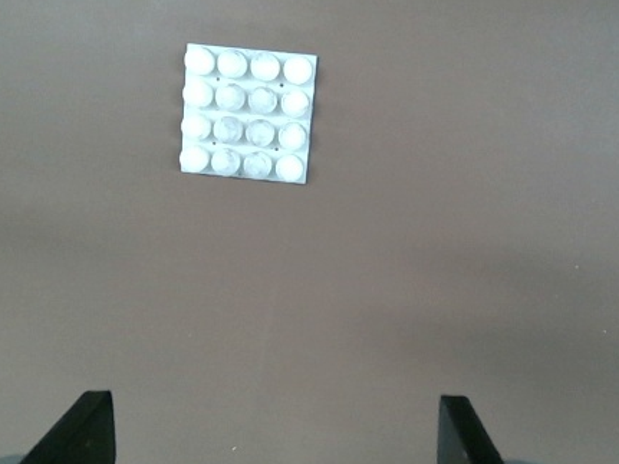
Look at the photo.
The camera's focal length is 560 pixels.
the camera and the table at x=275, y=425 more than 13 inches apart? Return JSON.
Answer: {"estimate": true}
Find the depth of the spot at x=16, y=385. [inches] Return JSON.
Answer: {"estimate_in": 25.0}
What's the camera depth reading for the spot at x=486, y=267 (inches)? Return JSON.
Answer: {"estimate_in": 22.6}
